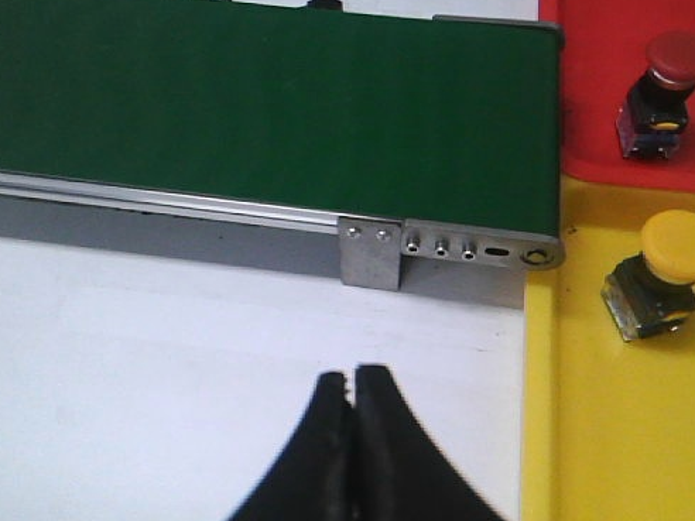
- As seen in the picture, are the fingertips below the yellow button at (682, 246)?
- Yes
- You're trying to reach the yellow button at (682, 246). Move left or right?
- Right
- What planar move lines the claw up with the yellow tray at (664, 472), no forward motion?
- Right: 150 mm, down: 157 mm
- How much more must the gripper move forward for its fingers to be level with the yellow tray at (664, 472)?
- 182 mm
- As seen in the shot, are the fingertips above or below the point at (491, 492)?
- Above
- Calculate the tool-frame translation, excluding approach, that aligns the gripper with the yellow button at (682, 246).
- Right: 150 mm, down: 48 mm
